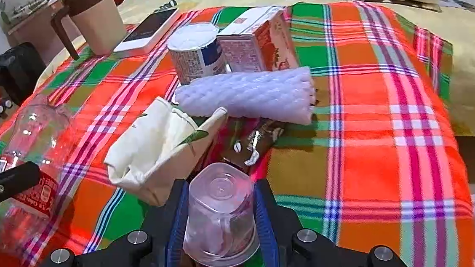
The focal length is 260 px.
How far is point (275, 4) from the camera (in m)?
0.59
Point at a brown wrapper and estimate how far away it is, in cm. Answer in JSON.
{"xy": [245, 150], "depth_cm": 18.3}
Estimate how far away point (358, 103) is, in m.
0.19
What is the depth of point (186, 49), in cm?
20.9
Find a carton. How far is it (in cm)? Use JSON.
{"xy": [257, 42], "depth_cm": 17.7}
